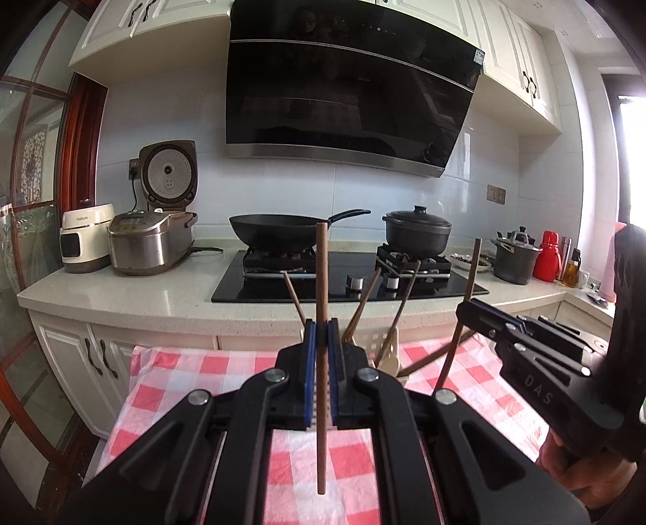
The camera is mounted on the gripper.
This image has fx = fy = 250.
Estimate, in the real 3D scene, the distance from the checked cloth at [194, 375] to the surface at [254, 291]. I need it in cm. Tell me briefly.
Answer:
25.0 centimeters or so.
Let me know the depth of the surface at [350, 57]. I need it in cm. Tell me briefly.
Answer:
The camera is 59.2 centimeters from the surface at [350, 57].
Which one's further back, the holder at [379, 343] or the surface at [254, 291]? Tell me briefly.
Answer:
The surface at [254, 291], by depth.
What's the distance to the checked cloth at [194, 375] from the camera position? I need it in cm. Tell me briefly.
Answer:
40.6 centimeters or so.
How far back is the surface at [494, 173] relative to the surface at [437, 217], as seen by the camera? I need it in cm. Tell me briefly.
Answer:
The surface at [494, 173] is 35.0 centimeters farther back.
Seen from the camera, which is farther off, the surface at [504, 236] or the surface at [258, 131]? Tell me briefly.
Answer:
The surface at [504, 236] is the more distant one.
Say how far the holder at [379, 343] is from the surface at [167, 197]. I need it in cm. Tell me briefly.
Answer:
Estimated: 91.2 centimeters.
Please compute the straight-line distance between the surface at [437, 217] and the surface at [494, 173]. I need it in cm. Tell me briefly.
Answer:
Around 79.1 centimeters, point to point.
